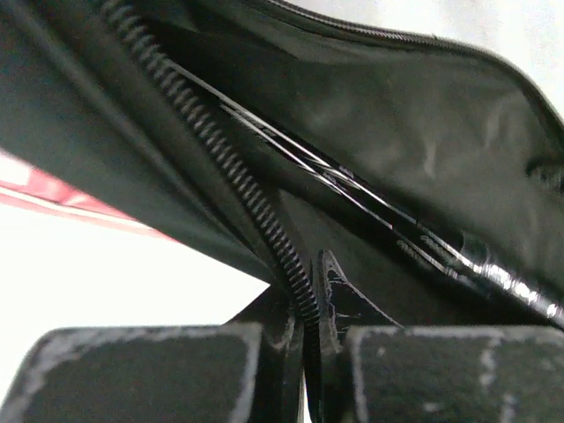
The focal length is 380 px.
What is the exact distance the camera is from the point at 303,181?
8.32 inches

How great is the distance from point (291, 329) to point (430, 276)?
0.172 metres

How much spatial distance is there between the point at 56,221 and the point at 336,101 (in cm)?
18.8

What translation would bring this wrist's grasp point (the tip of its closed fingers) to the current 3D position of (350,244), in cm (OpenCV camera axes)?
(2.7, 0.1, 6.9)

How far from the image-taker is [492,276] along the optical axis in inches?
8.11

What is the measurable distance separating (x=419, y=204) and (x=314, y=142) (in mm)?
71

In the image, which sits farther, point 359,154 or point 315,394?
point 359,154

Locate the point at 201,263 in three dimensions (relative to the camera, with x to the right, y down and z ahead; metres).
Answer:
(-0.058, 0.039, 0.286)

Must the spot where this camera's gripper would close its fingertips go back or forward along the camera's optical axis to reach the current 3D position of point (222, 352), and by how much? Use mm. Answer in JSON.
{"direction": "back", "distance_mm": 115}

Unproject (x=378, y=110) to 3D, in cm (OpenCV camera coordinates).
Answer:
(5.7, -5.9, 21.7)

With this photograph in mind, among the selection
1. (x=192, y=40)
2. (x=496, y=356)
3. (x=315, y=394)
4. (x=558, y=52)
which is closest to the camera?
(x=496, y=356)

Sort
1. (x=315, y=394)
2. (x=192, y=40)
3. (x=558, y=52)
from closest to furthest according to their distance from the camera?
(x=315, y=394) → (x=192, y=40) → (x=558, y=52)

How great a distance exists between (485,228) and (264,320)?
0.187 m

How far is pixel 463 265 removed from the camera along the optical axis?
0.207 metres

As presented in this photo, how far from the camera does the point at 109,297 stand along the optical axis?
25.9cm

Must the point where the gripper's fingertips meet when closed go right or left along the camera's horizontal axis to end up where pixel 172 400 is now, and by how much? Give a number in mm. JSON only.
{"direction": "left", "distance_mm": 21}

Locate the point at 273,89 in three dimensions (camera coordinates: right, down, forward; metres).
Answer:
(-0.004, -0.067, 0.210)

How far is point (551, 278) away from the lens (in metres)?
0.218

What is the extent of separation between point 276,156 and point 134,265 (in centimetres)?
13.1

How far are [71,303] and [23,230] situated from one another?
53 millimetres

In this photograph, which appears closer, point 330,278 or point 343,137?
point 330,278

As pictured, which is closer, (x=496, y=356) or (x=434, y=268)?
(x=496, y=356)

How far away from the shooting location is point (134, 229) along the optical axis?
269mm

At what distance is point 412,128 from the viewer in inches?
8.63

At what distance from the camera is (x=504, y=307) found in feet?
0.704

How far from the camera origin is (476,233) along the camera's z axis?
0.706 feet

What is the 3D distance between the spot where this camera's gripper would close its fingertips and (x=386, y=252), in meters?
0.089
